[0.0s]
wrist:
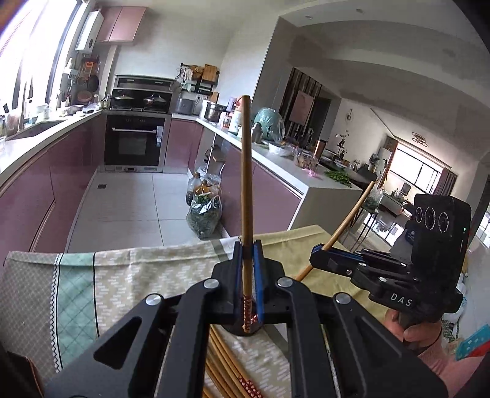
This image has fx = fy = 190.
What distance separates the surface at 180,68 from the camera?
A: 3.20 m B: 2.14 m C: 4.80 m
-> B
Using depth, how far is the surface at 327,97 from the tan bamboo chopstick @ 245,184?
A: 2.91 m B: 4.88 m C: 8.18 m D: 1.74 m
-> B
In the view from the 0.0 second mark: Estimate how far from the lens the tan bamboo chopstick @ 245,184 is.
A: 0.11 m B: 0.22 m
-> A
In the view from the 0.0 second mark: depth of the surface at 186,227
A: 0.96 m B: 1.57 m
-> B
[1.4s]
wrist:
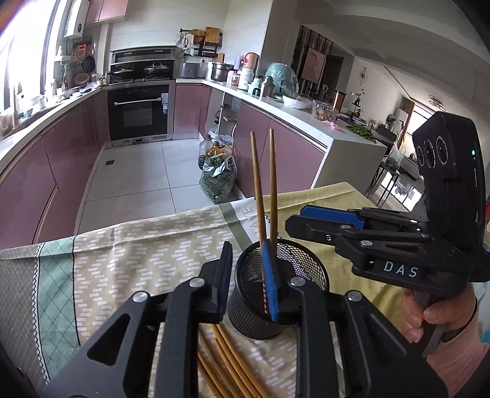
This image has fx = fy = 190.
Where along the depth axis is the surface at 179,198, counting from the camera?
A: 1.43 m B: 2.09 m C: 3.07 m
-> A
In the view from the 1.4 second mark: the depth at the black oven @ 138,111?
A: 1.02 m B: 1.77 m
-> B
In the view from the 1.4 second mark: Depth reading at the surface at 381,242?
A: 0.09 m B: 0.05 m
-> A
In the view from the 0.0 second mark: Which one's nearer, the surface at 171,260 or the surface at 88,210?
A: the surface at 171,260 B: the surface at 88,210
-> A
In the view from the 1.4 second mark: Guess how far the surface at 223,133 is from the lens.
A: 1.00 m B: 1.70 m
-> B
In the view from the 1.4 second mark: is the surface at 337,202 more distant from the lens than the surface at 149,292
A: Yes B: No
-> A
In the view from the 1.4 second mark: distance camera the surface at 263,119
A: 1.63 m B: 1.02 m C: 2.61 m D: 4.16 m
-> B
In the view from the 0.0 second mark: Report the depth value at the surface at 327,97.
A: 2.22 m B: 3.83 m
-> B
